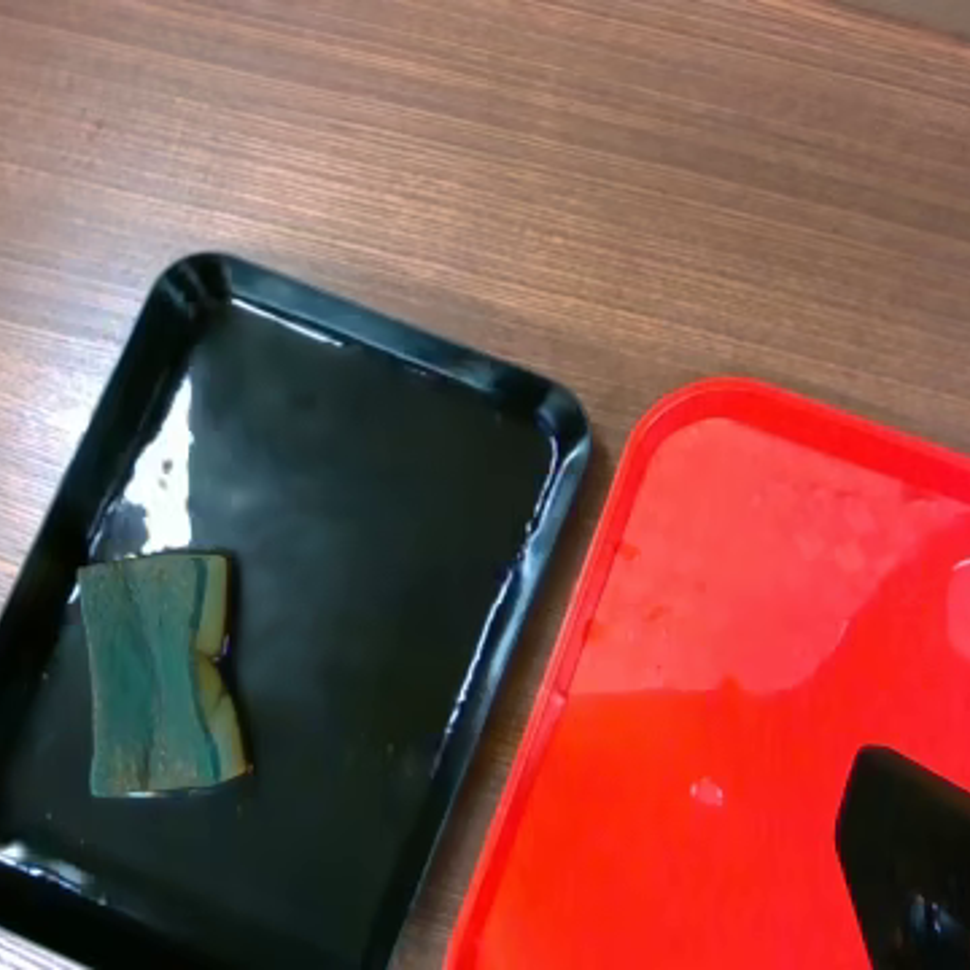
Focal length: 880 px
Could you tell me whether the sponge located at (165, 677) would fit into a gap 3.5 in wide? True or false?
true
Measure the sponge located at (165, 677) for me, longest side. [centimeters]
approx. 9.7 cm
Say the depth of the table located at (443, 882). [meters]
approx. 0.351 m
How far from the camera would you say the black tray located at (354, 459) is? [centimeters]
approx. 37.6 cm
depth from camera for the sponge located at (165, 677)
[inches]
approx. 14.0 in
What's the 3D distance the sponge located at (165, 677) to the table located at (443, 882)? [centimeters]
approx. 13.9 cm
